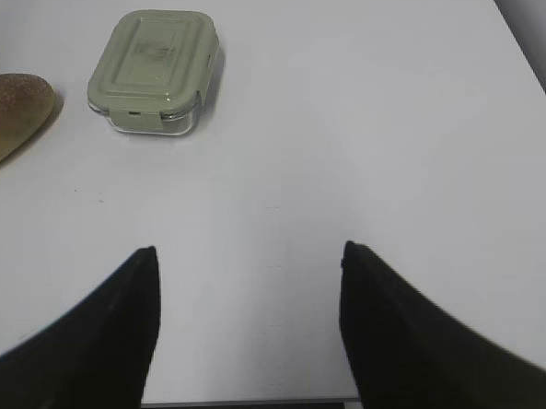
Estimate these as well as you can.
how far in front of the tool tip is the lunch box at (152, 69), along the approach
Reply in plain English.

Approximately 32.5 centimetres.

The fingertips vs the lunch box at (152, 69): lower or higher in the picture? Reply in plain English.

In the picture, the fingertips appear lower than the lunch box at (152, 69).

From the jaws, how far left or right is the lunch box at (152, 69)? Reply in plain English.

8.3 centimetres to the left to line up with the lunch box at (152, 69).

